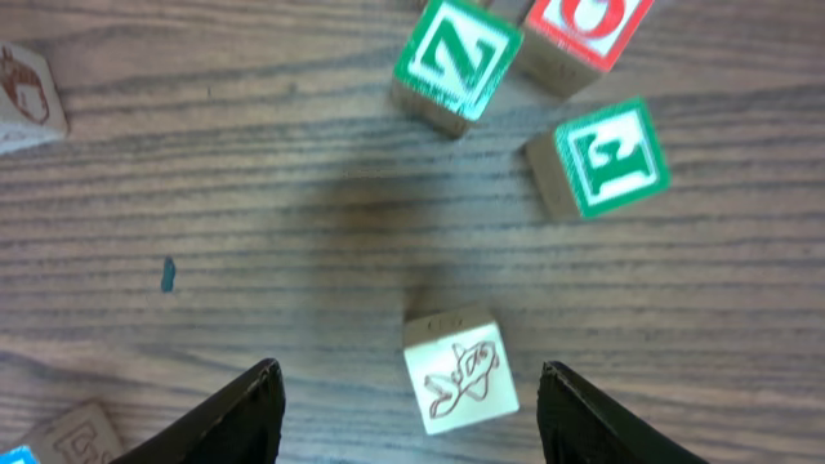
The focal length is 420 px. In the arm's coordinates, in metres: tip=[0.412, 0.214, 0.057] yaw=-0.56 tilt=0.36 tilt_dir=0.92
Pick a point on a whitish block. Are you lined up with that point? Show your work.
Whitish block: pixel (32, 120)
Where the gripper would land: (404, 328)
Gap right in the picture ≈ -0.128 m
Gap up in the picture ≈ 0.069 m
Picture right, in the arm's axes = (cos(yaw), sin(yaw)) = (cos(-0.56), sin(-0.56)) = (0.847, -0.531)
Picture up, in the arm's axes = (-sin(yaw), cos(yaw)) = (0.531, 0.847)
Move = gap right × picture right + gap up × picture up = -0.128 × (0.847, -0.531) + 0.069 × (0.531, 0.847) = (-0.072, 0.126) m
New position = tip + move = (0.412, 0.214) + (-0.072, 0.126) = (0.340, 0.340) m
Length of the move = √((-0.072)² + 0.126²) = 0.145 m
Lined up (within 0.02 m)? 0.145 ≥ 0.02, so no
